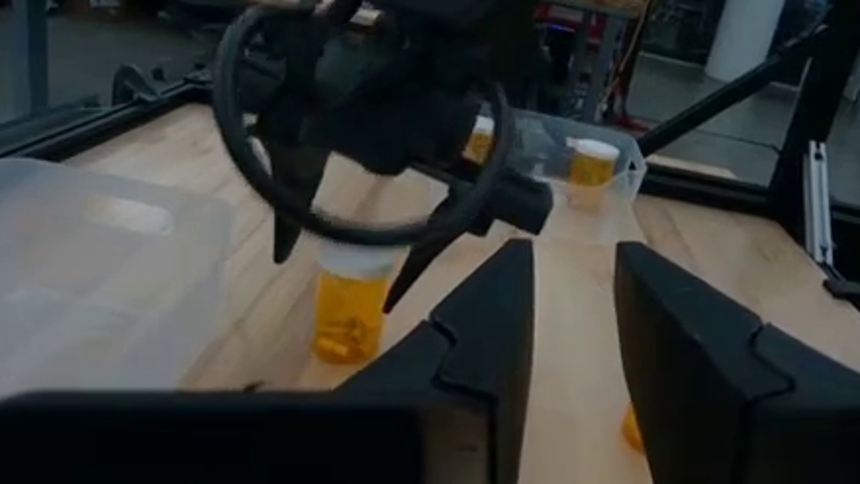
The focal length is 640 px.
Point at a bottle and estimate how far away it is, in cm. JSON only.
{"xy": [355, 267], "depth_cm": 35.0}
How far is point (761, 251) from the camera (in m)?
0.671
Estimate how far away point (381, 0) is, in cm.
23.9
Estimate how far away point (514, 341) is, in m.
0.074
